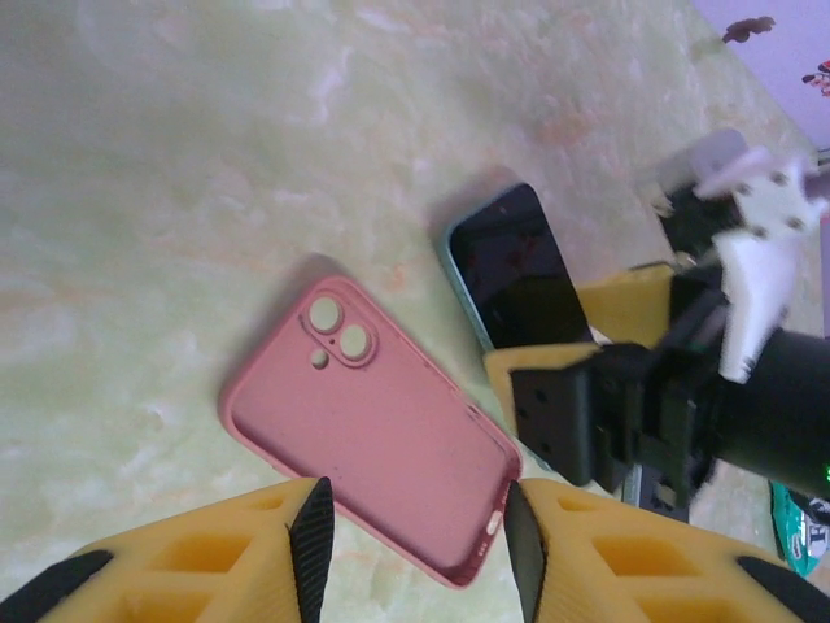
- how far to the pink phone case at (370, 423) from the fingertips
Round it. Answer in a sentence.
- The separation between the fingertips and the pink phone case at (370, 423) measures 5 in.
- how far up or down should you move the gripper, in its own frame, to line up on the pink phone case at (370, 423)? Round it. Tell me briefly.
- Shift 3 in down.
